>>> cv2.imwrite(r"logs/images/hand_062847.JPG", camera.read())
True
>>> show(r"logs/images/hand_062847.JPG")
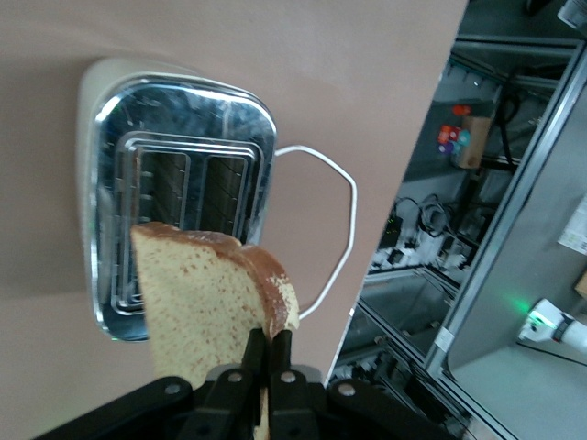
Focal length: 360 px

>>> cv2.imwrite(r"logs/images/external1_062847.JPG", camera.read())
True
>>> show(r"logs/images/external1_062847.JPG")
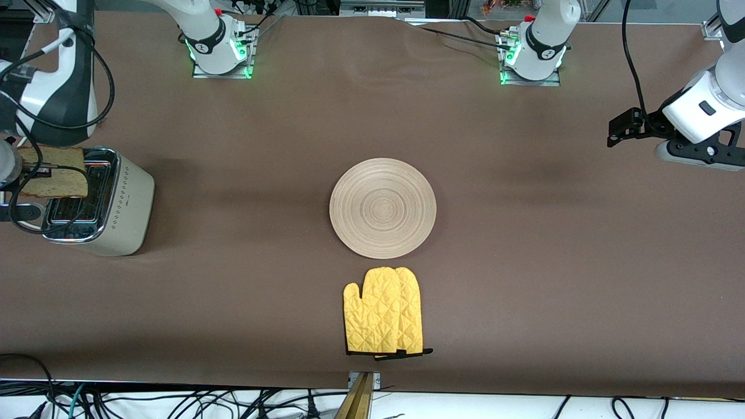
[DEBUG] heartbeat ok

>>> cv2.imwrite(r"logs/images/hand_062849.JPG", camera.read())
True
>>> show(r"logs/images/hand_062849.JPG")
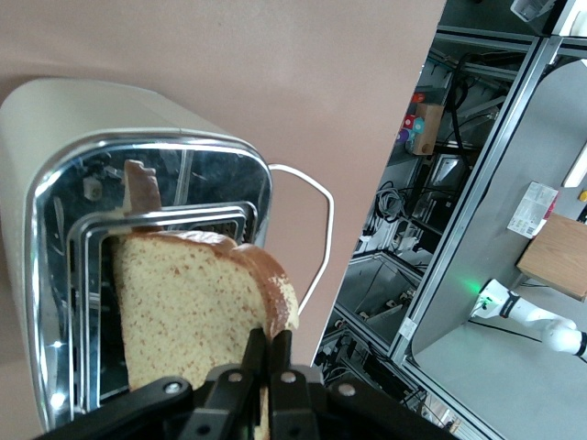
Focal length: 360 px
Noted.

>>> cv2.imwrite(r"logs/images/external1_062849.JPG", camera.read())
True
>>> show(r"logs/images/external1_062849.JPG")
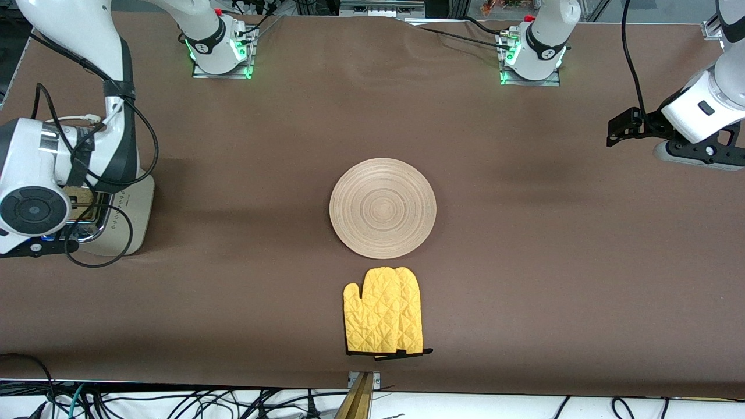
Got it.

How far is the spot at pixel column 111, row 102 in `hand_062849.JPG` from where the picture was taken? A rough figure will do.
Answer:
About 244 millimeters.
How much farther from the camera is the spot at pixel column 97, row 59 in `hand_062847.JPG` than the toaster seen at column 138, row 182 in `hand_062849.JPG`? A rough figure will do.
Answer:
181 millimeters.
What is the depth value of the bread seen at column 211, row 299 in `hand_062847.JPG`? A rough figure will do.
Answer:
About 179 millimeters.
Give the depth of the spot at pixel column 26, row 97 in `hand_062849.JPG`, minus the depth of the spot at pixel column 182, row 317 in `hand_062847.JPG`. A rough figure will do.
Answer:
50 millimeters.
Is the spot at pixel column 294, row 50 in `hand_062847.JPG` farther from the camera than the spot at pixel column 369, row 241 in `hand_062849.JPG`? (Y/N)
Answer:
N.
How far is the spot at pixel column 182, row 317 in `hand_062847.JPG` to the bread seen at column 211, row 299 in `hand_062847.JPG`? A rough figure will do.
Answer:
About 32 millimeters.
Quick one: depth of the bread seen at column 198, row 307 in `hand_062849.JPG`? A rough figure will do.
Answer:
About 181 millimeters.
